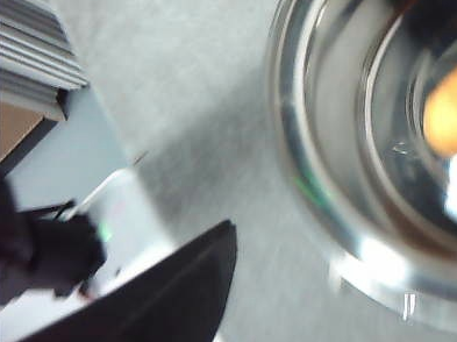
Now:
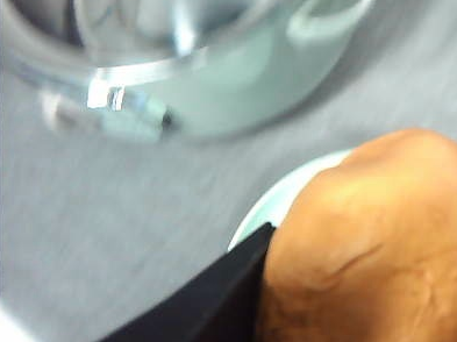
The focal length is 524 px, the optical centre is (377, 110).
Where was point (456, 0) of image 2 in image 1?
out of view
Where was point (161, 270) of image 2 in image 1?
out of view
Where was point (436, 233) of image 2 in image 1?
moved
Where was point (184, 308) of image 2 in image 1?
on the gripper
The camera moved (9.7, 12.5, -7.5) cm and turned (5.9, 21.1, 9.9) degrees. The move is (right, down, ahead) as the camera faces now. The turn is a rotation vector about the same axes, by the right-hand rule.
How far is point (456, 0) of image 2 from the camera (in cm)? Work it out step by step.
Same point in image 1: out of view, so can't triangulate
Depth by eye ≈ 43.6 cm
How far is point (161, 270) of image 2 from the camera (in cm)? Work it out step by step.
Same point in image 1: out of view, so can't triangulate
Depth by eye ≈ 38.2 cm
